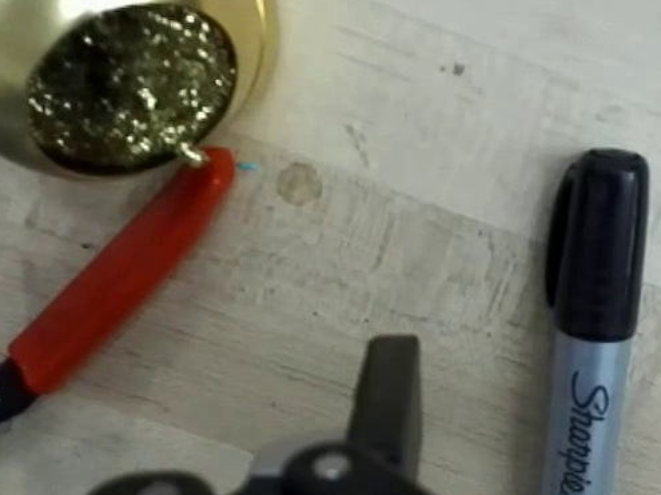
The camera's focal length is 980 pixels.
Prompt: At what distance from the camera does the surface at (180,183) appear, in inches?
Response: 10.6 in, roughly.

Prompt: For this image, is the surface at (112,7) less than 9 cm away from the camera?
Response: No.

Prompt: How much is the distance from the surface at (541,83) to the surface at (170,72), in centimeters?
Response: 9.7 cm or so.

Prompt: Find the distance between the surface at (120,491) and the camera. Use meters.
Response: Around 0.112 m.

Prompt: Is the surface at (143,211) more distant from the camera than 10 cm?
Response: Yes.

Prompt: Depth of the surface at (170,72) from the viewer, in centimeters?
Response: Depth: 22.0 cm.

